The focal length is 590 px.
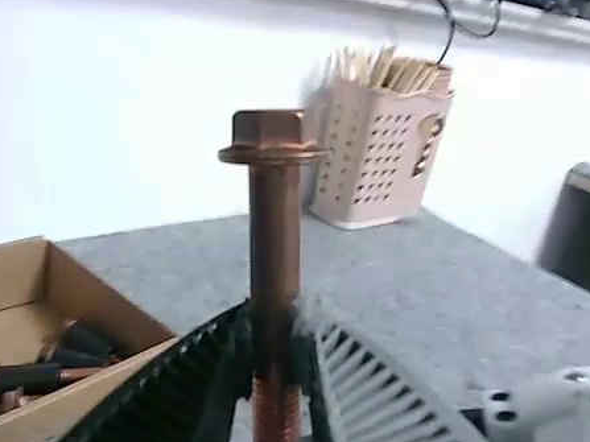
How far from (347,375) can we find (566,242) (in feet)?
4.207

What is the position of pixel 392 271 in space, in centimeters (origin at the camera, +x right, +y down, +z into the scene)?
(9.8, 5.0, 59.9)

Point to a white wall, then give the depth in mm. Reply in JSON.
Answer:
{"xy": [65, 82], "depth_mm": 496}

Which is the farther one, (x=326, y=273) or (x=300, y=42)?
(x=300, y=42)

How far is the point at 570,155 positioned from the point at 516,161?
0.186m

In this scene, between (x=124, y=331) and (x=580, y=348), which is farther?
(x=580, y=348)

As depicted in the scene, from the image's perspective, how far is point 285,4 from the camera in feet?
2.031

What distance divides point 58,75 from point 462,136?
59.4 centimetres

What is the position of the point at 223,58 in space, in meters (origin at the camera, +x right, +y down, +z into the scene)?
(-0.071, -0.161, 0.592)

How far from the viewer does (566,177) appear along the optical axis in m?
1.151

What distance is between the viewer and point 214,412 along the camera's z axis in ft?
0.329

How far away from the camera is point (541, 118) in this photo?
1014 mm

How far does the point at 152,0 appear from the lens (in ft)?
1.721

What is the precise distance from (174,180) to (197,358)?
0.502 m

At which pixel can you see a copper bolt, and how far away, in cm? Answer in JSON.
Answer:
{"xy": [272, 292], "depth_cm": 11.7}

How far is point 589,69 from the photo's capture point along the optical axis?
105.4 cm

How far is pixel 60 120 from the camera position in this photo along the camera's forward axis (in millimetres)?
503

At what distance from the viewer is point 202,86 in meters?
0.587

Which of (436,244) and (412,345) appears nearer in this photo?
(412,345)
